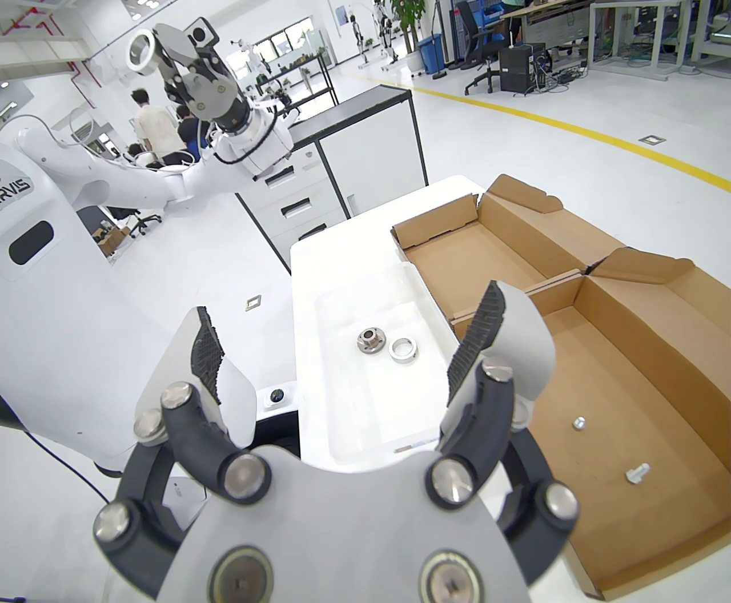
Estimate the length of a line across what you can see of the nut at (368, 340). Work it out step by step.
Real span ≈ 5.5 cm
Edge pixels: (357, 340), (385, 340)
Span in the image = 385 - 357 = 28 px
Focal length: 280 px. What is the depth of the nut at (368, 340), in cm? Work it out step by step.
Depth = focal length × real span / span in the image = 280 × 5.5 / 28 = 55.0 cm
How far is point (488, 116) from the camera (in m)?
2.80
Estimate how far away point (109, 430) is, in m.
0.37
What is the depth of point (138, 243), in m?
4.33
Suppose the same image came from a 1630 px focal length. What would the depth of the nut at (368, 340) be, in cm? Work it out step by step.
Depth = focal length × real span / span in the image = 1630 × 5.5 / 28 = 320.2 cm
